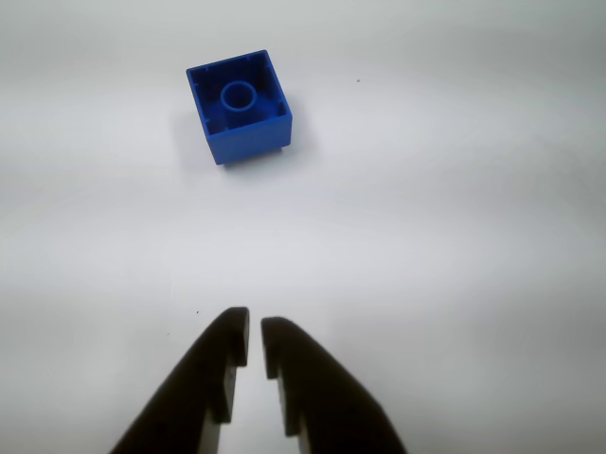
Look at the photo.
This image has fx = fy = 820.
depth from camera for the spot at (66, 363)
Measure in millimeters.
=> 281
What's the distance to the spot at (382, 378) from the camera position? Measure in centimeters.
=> 27.8
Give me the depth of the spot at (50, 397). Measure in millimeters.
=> 276
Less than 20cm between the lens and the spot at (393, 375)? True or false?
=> False.
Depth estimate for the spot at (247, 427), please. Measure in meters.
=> 0.267
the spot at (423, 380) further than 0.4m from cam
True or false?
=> False.
